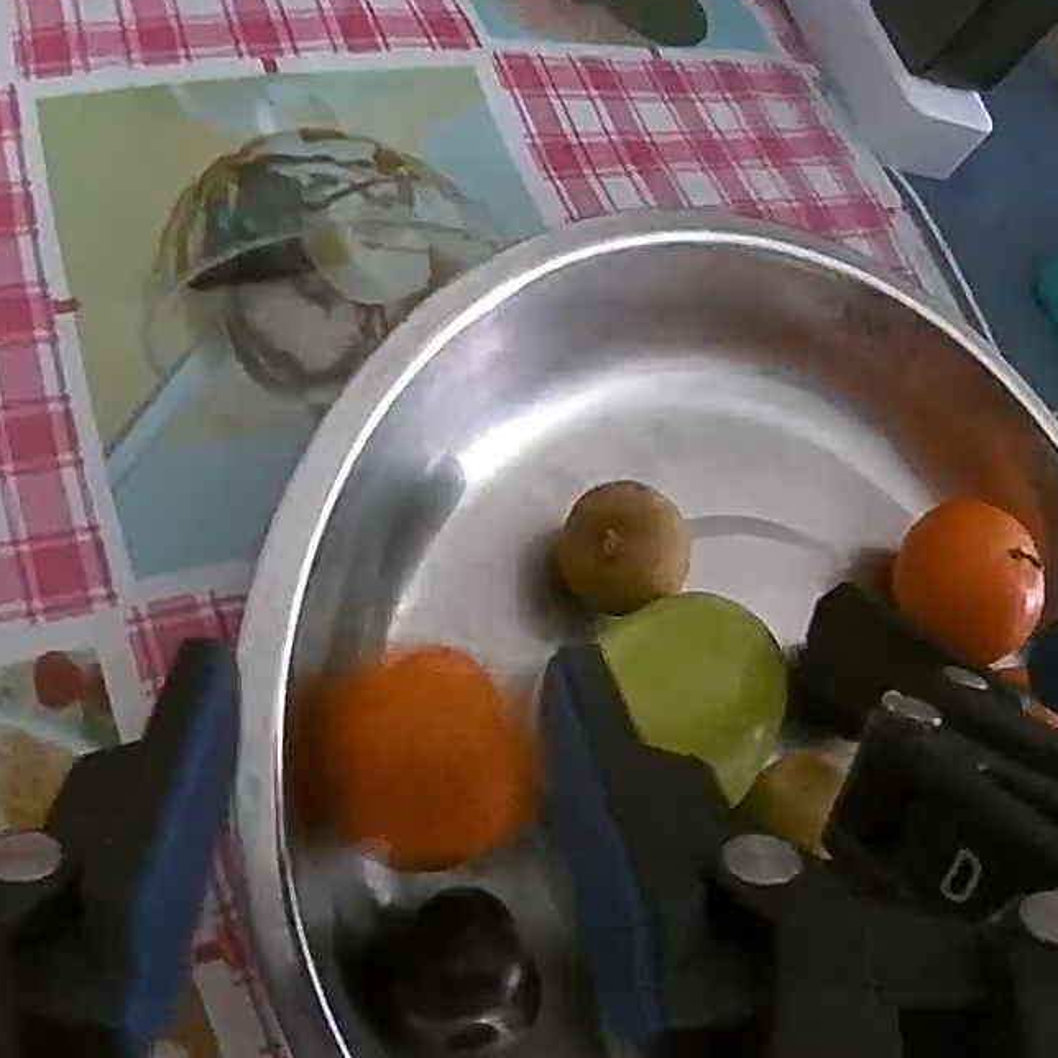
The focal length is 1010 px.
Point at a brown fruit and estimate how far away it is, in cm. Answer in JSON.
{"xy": [621, 552], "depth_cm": 18.2}
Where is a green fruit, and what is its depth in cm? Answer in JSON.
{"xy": [694, 664], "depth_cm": 16.5}
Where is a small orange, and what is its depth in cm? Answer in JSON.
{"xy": [968, 575], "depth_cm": 19.9}
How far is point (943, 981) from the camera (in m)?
0.064
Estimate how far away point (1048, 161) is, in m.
0.354
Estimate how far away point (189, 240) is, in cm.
21.2
